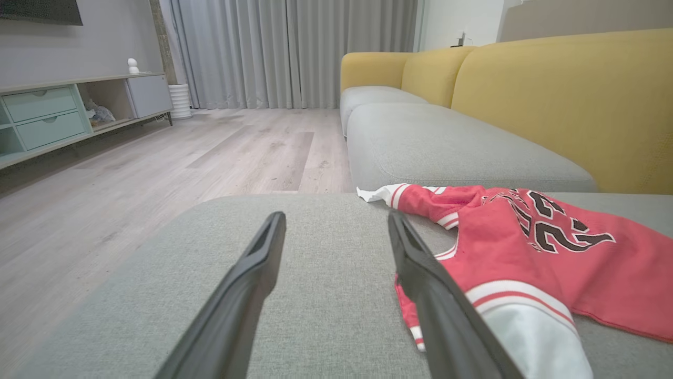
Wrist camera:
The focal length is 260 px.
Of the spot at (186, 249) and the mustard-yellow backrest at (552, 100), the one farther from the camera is the mustard-yellow backrest at (552, 100).
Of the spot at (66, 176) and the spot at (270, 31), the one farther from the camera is the spot at (270, 31).
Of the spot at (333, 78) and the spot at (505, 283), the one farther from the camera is the spot at (333, 78).
